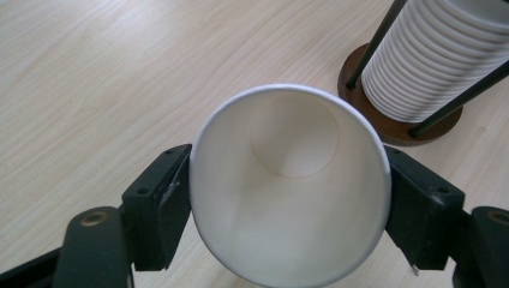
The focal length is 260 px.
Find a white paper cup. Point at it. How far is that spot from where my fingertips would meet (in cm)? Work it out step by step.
Where the fingertips would meet: at (276, 161), depth ≈ 11.4 cm
White paper cup: at (291, 172), depth ≈ 14.3 cm
Ahead = object depth − fingertip depth = 14.3 − 11.4 = 2.9 cm
Right of the fingertips ≈ 1.0 cm
Down from the fingertips ≈ 0.8 cm
Distance = √(ahead² + right² + down²) = √(2.9² + 1.0² + 0.8²) = 3.2 cm
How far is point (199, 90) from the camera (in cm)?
23.5
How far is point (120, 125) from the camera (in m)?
0.220
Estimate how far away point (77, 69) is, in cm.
24.0
